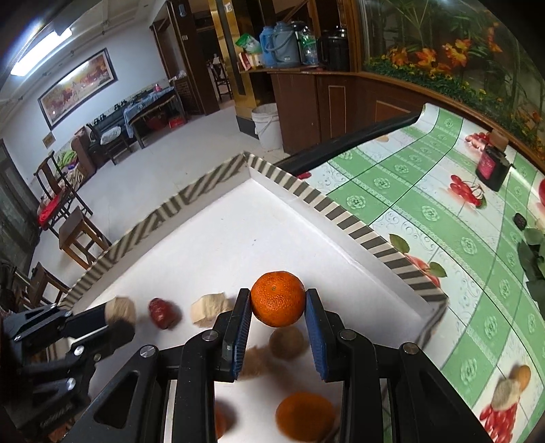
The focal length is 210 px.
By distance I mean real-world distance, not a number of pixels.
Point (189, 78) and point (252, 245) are 366 centimeters apart.
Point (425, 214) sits 18 centimeters from the camera.
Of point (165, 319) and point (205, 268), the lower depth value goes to point (165, 319).
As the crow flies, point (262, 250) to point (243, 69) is 187 centimeters.
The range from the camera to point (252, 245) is 18 centimeters.
